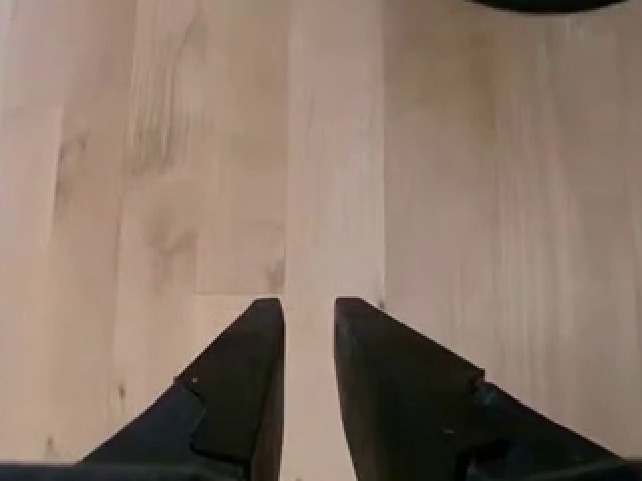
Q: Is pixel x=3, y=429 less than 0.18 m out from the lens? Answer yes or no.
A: No.
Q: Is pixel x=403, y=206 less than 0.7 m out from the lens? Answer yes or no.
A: Yes.
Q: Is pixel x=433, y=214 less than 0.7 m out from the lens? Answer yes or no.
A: Yes.
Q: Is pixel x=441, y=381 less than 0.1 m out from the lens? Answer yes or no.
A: Yes.
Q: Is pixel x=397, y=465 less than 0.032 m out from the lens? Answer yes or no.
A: No.
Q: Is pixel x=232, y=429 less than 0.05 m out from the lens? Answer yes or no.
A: No.
